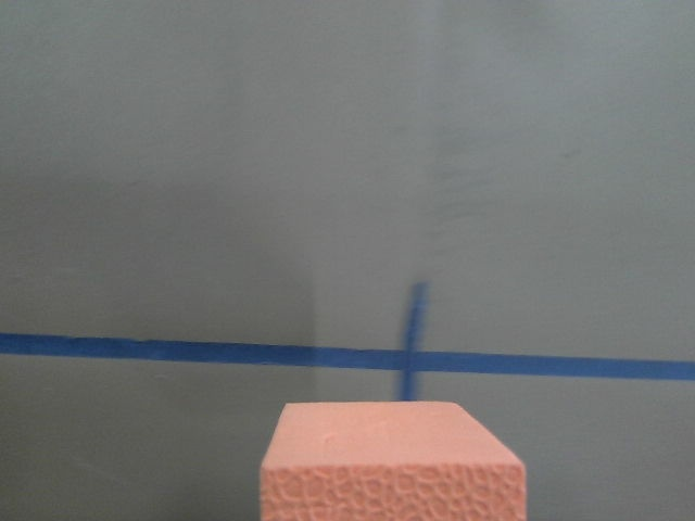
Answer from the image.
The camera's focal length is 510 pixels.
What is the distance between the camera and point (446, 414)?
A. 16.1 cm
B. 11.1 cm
A. 16.1 cm
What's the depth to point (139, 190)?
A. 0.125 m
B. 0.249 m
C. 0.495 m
B. 0.249 m
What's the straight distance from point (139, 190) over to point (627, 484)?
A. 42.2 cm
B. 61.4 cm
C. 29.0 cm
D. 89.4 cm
C. 29.0 cm
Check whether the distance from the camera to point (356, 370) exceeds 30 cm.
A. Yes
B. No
B. No
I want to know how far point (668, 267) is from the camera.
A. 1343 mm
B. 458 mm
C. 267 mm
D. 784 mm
C. 267 mm
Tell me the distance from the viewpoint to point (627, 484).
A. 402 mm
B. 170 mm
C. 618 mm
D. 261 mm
D. 261 mm
